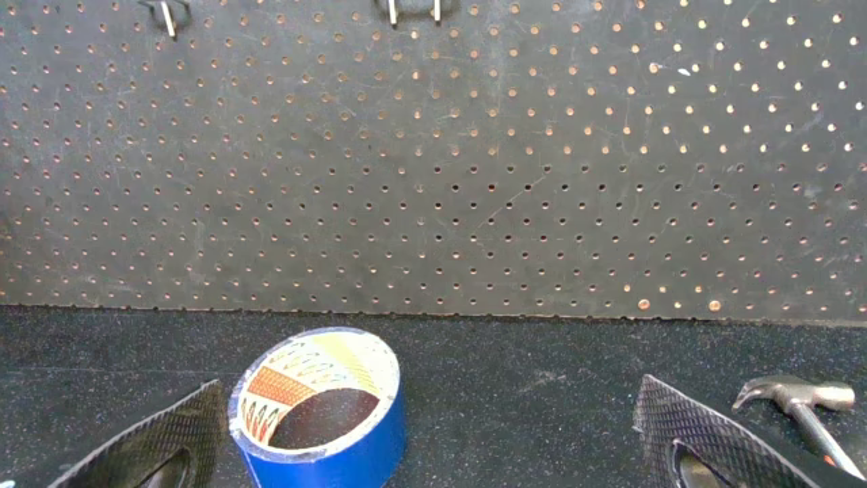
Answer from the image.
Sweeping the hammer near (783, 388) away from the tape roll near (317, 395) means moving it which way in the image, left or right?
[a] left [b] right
[b] right
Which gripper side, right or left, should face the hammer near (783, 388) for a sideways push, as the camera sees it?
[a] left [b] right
[b] right
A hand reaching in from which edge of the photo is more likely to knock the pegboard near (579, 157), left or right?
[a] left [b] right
[b] right
